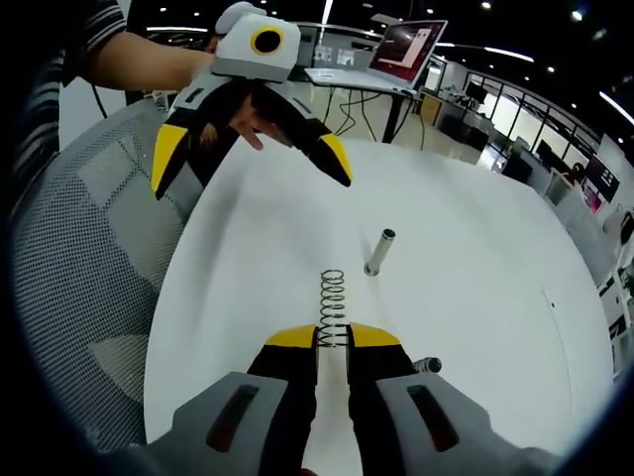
**please estimate depth for the spring at (333, 297)
A) 27.8cm
B) 8.7cm
C) 18.9cm
D) 12.8cm**
C

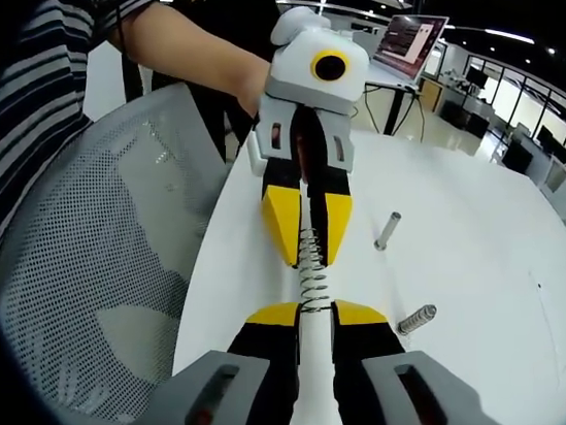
**please estimate depth for the point at (323, 29)
A) 40.6cm
B) 22.3cm
C) 12.2cm
D) 74.1cm**
C

